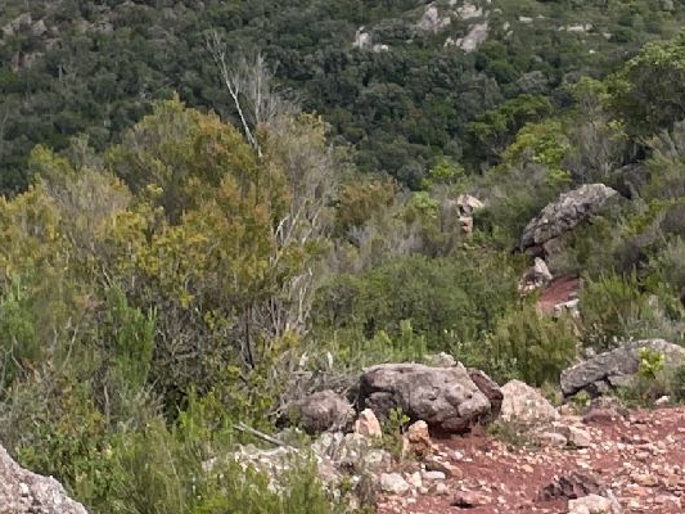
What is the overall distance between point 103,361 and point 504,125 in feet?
93.6

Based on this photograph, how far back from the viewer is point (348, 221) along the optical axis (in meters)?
19.8

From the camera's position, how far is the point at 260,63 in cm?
1910

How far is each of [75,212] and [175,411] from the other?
460 centimetres

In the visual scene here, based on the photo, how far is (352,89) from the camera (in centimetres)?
3841

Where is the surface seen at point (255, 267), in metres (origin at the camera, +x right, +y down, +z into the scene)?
(-0.40, 0.05, 7.57)

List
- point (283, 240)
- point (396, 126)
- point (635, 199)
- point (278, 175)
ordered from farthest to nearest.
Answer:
point (396, 126), point (635, 199), point (278, 175), point (283, 240)

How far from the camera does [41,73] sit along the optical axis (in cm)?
4064

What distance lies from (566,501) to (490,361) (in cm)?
373

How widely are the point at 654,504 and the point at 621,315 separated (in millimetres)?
5567

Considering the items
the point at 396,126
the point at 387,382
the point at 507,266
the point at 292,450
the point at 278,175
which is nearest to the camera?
the point at 292,450

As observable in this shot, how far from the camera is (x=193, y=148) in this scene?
44.5ft

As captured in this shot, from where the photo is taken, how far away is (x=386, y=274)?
12926 mm

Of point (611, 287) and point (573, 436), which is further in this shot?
point (611, 287)

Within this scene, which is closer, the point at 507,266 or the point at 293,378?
the point at 293,378

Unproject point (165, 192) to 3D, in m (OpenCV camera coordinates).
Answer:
(-1.48, -0.55, 13.66)

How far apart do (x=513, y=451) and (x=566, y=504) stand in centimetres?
99

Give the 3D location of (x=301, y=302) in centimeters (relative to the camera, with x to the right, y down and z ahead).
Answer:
(-20, 23, 805)

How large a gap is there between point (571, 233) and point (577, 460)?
12.6m

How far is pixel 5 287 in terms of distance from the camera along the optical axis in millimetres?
7875

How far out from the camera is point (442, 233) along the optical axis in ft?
64.1

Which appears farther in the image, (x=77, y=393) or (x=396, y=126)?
(x=396, y=126)

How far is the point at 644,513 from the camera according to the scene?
5.47 metres
